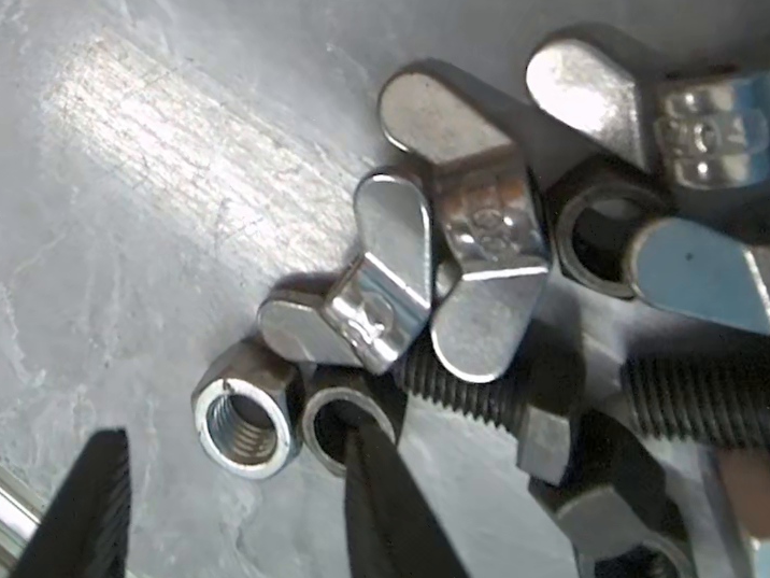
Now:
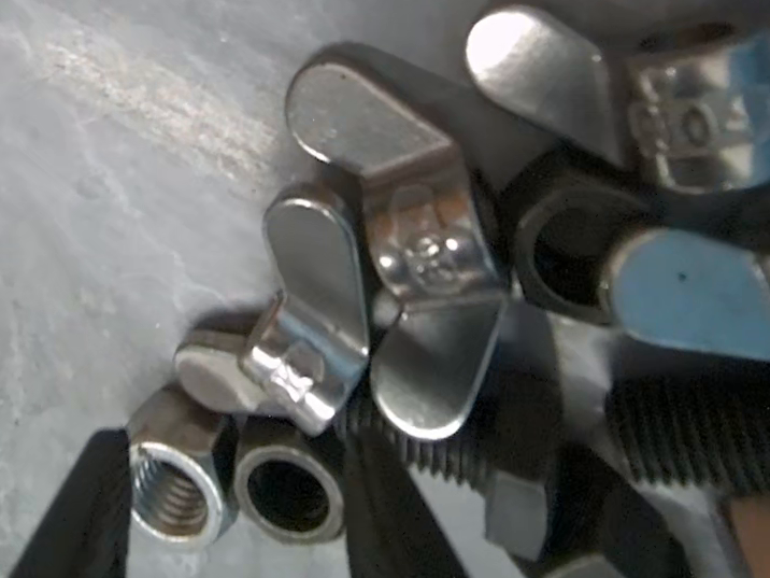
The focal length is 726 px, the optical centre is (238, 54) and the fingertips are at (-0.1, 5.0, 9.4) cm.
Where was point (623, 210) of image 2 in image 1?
[644, 204]
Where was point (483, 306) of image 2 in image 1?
[527, 277]
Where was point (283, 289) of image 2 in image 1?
[362, 253]
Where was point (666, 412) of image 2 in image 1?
[670, 379]
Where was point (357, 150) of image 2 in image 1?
[434, 144]
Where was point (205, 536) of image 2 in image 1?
[272, 466]
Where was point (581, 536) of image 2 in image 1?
[595, 474]
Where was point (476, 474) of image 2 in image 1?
[512, 416]
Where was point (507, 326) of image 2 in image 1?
[542, 304]
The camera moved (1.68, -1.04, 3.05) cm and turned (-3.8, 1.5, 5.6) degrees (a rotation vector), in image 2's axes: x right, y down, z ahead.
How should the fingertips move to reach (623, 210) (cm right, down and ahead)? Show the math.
Same point in image 1: (644, 204)
Lens distortion: small
Without the rotation = (644, 204) rotated by (3.8, -1.5, -5.6) degrees = (626, 114)
Shift in y = 114 − 210 = -96 px
Pixels from centre = 114 − 54 = 60 px
Depth = (focal length × move down − pixels from centre × move ahead) ÷ shift = (726 × (-1.04) − 60 × 3.05) ÷ (-96) = (-755.04 − 183) ÷ (-96) = -938.04 ÷ (-96) = 9.8 cm
Right of the camera = (x − centre x) × depth ÷ focal length = (623 − 238) × 9.8 ÷ 726 = 5.2 cm
Down from the camera = (y − centre y) × depth ÷ focal length = (210 − 54) × 9.8 ÷ 726 = 2.1 cm
From the fingertips = (right, down, depth) − fingertips = (5.2, 2.1, 9.8) − (-0.1, 5.0, 9.4) = (5.3, -2.9, 0.4) cm
If I closed now, would that point be between the fingertips? no
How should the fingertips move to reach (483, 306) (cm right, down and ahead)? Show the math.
Same point in image 1: (527, 277)
Lens distortion: small
Without the rotation = (527, 277) rotated by (3.8, -1.5, -5.6) degrees = (518, 196)
Shift in y = 196 − 306 = -110 px
Pixels from centre = 196 − 54 = 142 px
Depth = (focal length × move down − pixels from centre × move ahead) ÷ shift = (726 × (-1.04) − 142 × 3.05) ÷ (-110) = (-755.04 − 433.1) ÷ (-110) = -1188.14 ÷ (-110) = 10.8 cm
Right of the camera ≈ 3.7 cm
Down from the camera ≈ 3.5 cm
From the fingertips = (right, down, depth) − fingertips = (3.7, 3.5, 10.8) − (-0.1, 5.0, 9.4) = (3.8, -1.5, 1.4) cm
If I closed now, would that point be between the fingertips? no
